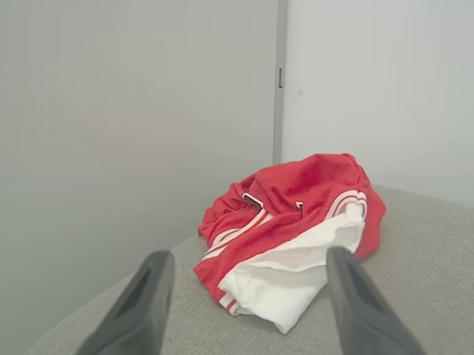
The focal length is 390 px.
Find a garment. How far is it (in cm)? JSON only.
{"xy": [304, 208], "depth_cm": 35.4}
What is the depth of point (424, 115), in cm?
65.6
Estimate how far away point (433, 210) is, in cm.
43.7
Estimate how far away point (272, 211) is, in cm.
37.1
